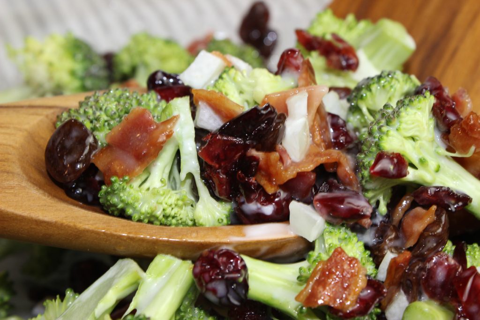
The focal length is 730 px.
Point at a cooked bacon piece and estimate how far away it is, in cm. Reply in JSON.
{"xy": [308, 163], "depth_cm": 17.5}
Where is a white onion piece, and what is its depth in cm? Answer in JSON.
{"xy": [203, 70], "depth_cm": 19.9}
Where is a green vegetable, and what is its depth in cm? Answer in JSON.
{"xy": [168, 183], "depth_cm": 18.9}
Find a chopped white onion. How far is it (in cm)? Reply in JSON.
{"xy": [297, 127], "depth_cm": 17.7}
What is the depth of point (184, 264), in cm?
17.6
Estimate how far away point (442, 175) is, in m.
0.178
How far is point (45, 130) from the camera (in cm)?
19.6
